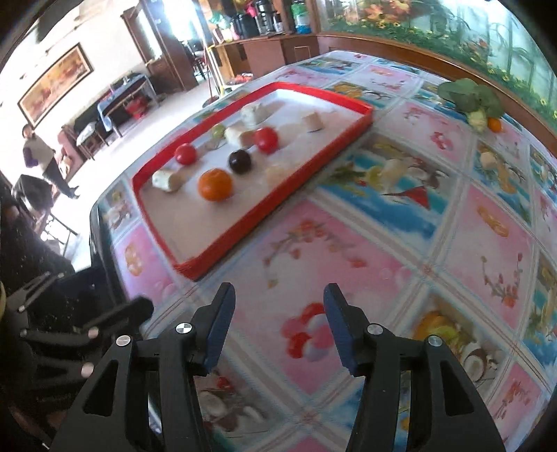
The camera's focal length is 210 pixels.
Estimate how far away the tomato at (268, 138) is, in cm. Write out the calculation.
Actual span ~ 2.7 cm
Edge pixels: (257, 147), (276, 132)
Apparent span = sqrt((276 - 257)**2 + (147 - 132)**2) = 24 px
Distance from the camera = focal length * actual span / apparent span = 210 * 2.7 / 24 = 23.6 cm
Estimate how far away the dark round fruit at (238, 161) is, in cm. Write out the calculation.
Actual span ~ 2.5 cm
Edge pixels: (229, 165), (251, 158)
Apparent span = sqrt((251 - 229)**2 + (165 - 158)**2) = 23 px
Distance from the camera = focal length * actual span / apparent span = 210 * 2.5 / 23 = 22.8 cm
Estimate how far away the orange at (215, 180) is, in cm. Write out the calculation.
Actual span ~ 3.3 cm
Edge pixels: (215, 168), (215, 201)
Apparent span = 201 - 168 = 33 px
Distance from the camera = focal length * actual span / apparent span = 210 * 3.3 / 33 = 21.0 cm
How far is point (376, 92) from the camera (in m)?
0.297
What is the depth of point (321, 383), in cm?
11.9
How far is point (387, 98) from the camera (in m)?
0.283
